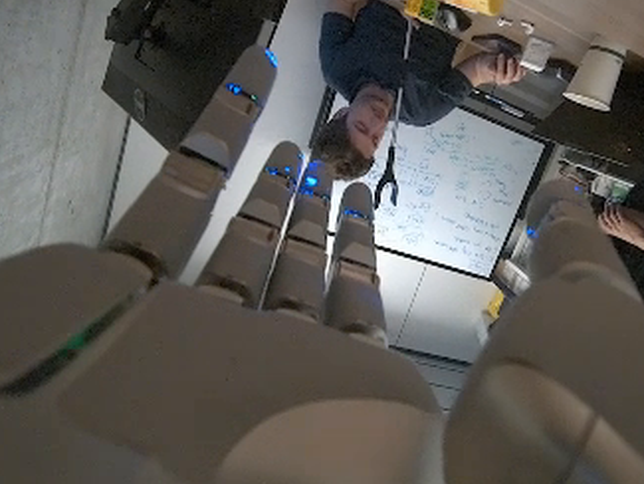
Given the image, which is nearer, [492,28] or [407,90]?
[492,28]

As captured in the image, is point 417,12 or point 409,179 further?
point 409,179

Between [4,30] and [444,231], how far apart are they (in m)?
1.84

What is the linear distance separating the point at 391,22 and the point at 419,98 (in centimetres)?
24.7

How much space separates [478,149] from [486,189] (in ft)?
0.67

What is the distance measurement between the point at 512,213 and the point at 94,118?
6.443ft

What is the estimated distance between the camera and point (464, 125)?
2.06m

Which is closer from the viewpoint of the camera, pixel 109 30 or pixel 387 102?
pixel 109 30

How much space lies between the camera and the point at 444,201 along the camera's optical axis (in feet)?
7.17

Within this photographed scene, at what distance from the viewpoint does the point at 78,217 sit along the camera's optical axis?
1930 mm

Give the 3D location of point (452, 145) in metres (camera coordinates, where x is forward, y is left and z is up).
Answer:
(2.089, -0.657, 0.444)

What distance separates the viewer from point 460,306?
2.71 meters

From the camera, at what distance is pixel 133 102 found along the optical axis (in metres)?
1.04

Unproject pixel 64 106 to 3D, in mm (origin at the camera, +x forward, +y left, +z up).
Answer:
(1479, 802, 404)

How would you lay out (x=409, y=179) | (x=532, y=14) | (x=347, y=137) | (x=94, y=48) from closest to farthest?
(x=532, y=14) < (x=347, y=137) < (x=94, y=48) < (x=409, y=179)

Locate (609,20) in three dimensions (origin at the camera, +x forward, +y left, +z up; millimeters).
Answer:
(508, -372, 264)

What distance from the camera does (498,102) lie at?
6.640 ft

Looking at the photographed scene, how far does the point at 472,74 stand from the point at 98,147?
60.02 inches

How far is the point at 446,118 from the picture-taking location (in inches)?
80.46

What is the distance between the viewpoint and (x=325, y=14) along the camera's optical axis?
153.5 cm

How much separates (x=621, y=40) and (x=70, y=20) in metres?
1.42

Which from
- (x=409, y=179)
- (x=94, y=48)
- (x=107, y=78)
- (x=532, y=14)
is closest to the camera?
(x=532, y=14)

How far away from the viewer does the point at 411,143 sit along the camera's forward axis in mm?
2075
